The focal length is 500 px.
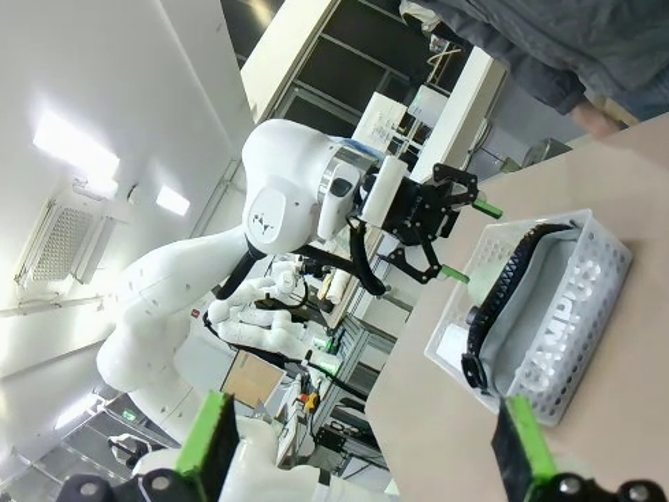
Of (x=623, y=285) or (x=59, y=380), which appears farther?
(x=59, y=380)

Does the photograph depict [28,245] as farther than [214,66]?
No

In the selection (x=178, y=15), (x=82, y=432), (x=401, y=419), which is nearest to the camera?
(x=401, y=419)

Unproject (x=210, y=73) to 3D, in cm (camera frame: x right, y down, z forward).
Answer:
(-97.0, -138.5, 359.4)

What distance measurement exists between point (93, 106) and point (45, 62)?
56.2 centimetres

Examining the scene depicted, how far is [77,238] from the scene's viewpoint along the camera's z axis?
271.8 centimetres

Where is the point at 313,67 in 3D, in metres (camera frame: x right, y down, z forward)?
(-0.224, -1.997, 5.126)

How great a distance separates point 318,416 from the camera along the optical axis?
232.5 centimetres

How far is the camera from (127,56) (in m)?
2.431

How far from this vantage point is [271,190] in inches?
24.72

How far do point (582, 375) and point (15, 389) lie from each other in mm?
3497

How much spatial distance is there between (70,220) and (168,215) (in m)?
1.738

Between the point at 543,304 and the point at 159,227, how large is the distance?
4.157 metres

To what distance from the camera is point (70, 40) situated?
1898 millimetres

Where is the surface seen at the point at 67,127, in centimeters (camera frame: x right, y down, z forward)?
(-136.9, -63.2, 222.4)

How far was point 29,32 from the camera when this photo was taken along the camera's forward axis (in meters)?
1.608

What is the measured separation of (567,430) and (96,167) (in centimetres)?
288.9

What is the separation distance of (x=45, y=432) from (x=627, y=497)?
14.760 feet

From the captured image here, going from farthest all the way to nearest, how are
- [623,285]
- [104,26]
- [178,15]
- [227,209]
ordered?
[227,209], [178,15], [104,26], [623,285]

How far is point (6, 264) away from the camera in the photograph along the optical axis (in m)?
2.208

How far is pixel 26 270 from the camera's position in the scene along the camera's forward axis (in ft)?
7.618

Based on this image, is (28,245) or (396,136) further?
(396,136)

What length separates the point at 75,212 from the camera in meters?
2.581
